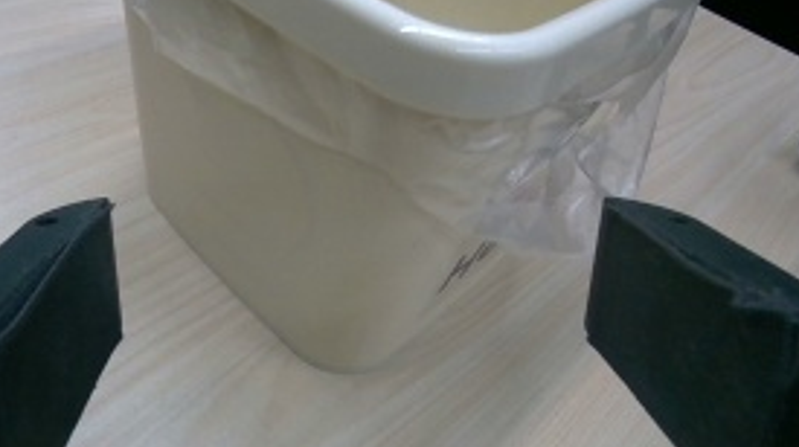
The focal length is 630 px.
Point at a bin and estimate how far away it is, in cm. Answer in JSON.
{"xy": [376, 117], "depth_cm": 14.5}
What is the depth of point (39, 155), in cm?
29.2
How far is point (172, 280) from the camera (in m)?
0.256
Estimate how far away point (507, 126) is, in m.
0.140
